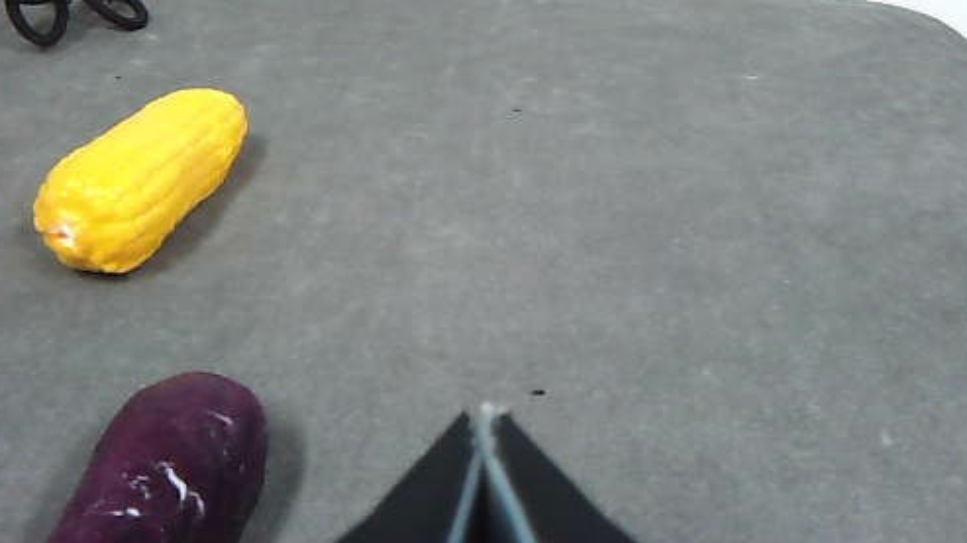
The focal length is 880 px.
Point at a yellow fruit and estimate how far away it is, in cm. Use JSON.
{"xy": [118, 195], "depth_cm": 32.7}
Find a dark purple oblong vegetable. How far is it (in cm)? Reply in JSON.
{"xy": [150, 528], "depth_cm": 20.4}
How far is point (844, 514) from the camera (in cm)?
28.2
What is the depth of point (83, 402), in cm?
28.9
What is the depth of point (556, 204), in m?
0.427
